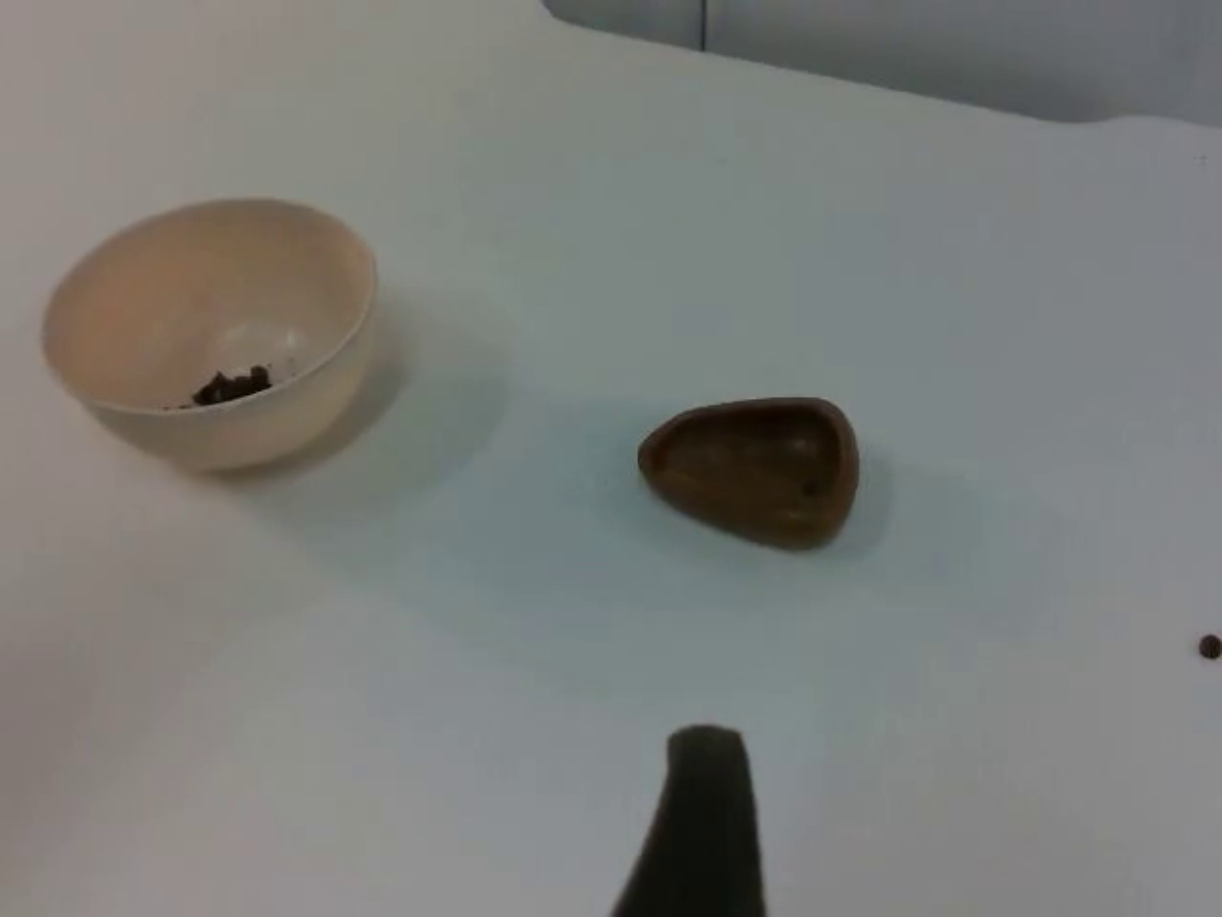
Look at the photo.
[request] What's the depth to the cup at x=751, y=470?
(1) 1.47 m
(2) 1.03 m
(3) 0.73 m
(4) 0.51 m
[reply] (4) 0.51 m
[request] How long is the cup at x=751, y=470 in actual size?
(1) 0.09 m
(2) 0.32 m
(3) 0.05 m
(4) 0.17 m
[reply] (1) 0.09 m
